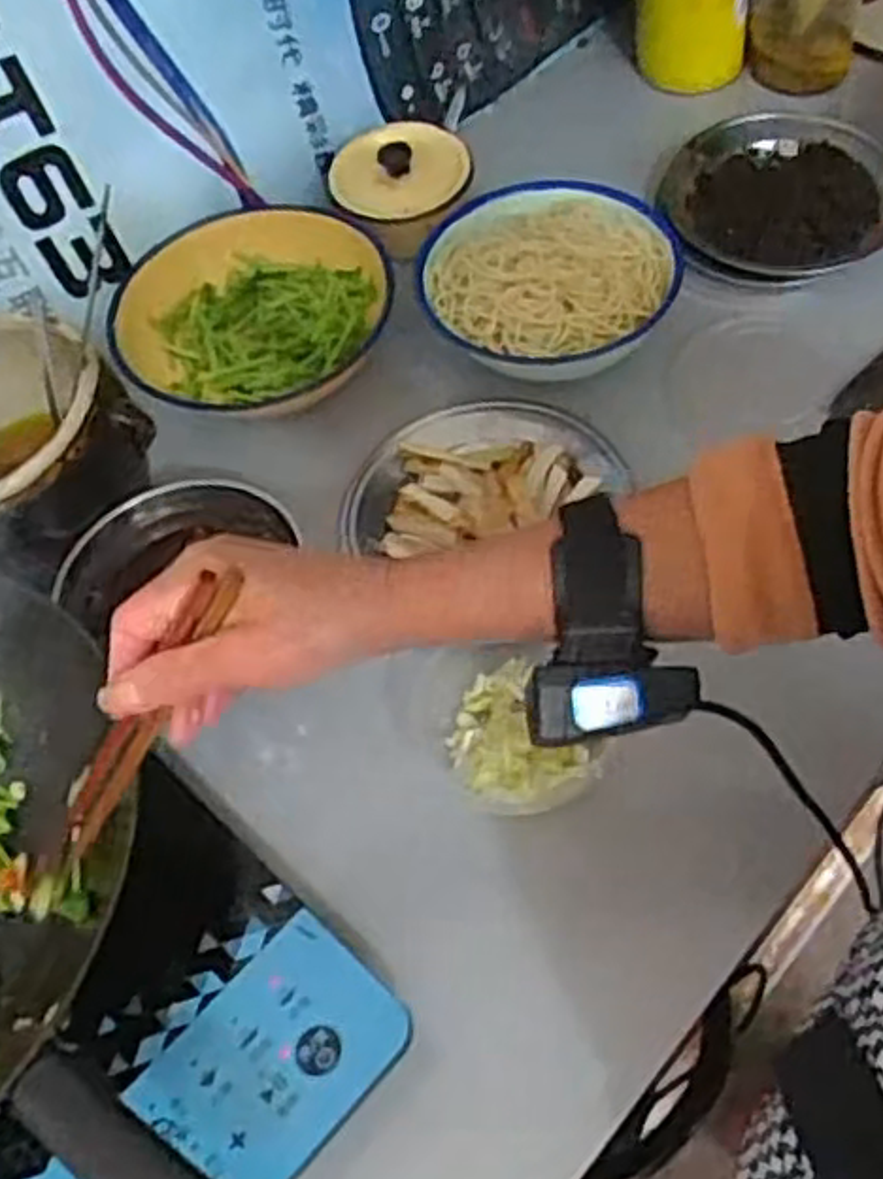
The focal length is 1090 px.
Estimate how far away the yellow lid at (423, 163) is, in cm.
83.4
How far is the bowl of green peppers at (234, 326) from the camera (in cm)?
76.4
